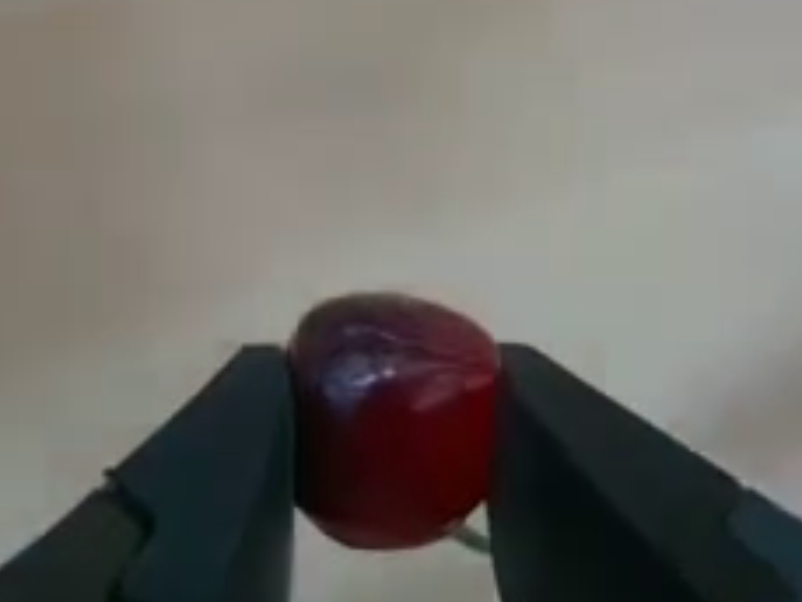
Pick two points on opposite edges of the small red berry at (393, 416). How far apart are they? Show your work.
Actual span ~ 2.3 cm
Endpoints: (393, 295), (393, 547)
Span in pixels = 547 - 295 = 252 px
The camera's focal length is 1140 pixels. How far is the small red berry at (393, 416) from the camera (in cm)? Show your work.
Distance = focal length * actual span / span in pixels = 1140 * 2.3 / 252 = 10.4 cm
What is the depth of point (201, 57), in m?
0.13
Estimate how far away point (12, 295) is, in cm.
12.6
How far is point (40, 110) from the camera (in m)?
0.12
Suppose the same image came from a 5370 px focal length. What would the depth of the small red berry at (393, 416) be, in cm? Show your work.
Distance = focal length * actual span / span in pixels = 5370 * 2.3 / 252 = 49.0 cm
